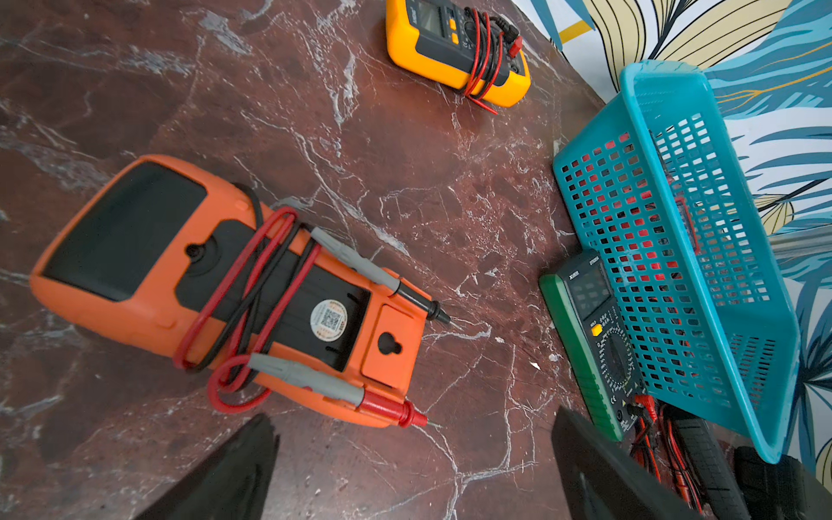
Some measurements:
Which edge of the orange multimeter located at column 134, row 266, left or right as the camera sees it, should a person grab to hold it at the end nearest the gripper? Right.
Pick the item nearer the photo's right edge: the orange multimeter located at column 134, row 266 or the green-edged multimeter located at column 579, row 297? The green-edged multimeter.
Suppose a depth sensor read the orange multimeter located at column 134, row 266 as exactly as far away as the green-edged multimeter located at column 579, row 297, and the reading for the green-edged multimeter located at column 579, row 297 was accurate. Was the reading for the orange multimeter located at column 134, row 266 too high or too low? Too high.
